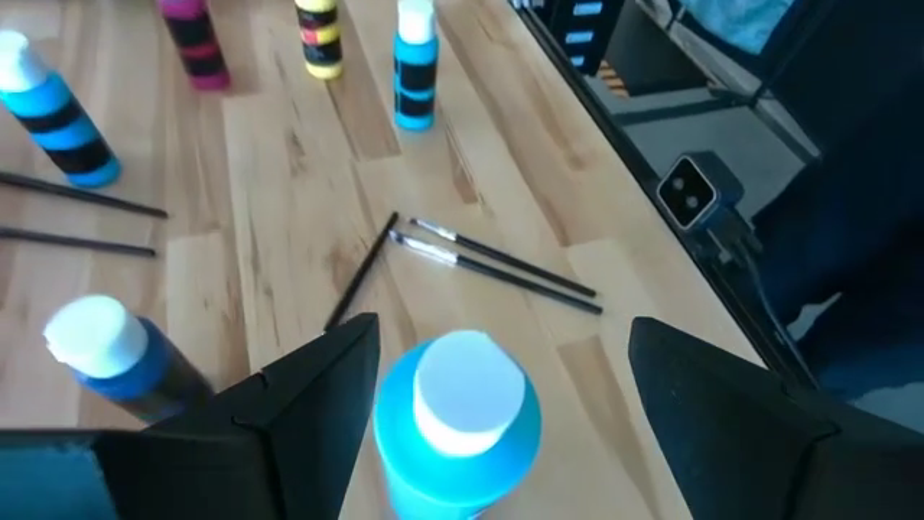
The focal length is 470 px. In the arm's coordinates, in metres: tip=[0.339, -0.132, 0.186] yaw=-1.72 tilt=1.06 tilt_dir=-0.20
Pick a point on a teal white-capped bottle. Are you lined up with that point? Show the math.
Teal white-capped bottle: at (456, 418)
Spot straight below the gripper: (501, 367)
Error right in the picture ~ -0.010 m
Error up in the picture ~ -0.013 m
Picture right, in the arm's axes = (cos(yaw), sin(yaw)) = (cos(-1.72), sin(-1.72)) = (-0.149, -0.989)
Picture up, in the arm's axes = (-sin(yaw), cos(yaw)) = (0.989, -0.149)
Move = error right * picture right + error up * picture up = -0.010 * (-0.149, -0.989) + (-0.013) * (0.989, -0.149) = (-0.011, 0.012) m
Goal = tip + move = (0.339, -0.132) + (-0.011, 0.012) = (0.328, -0.120) m
Length of the move = sqrt((-0.011)**2 + 0.012**2) = 0.016 m
Lined up (within 0.02 m)? 0.016 < 0.02, so yes
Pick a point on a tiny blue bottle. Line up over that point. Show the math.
Tiny blue bottle: at (415, 38)
Spot straight below the gripper: (501, 367)
Error right in the picture ~ -0.042 m
Error up in the picture ~ 0.286 m
Picture right, in the arm's axes = (cos(yaw), sin(yaw)) = (cos(-1.72), sin(-1.72)) = (-0.149, -0.989)
Picture up, in the arm's axes = (-sin(yaw), cos(yaw)) = (0.989, -0.149)
Move = error right * picture right + error up * picture up = -0.042 * (-0.149, -0.989) + 0.286 * (0.989, -0.149) = (0.289, -0.001) m
Goal = tip + move = (0.339, -0.132) + (0.289, -0.001) = (0.628, -0.133) m
Length of the move = sqrt(0.289**2 + (-0.001)**2) = 0.289 m
Lined up to begin with (within 0.02 m)? 0.289 >= 0.02, so no
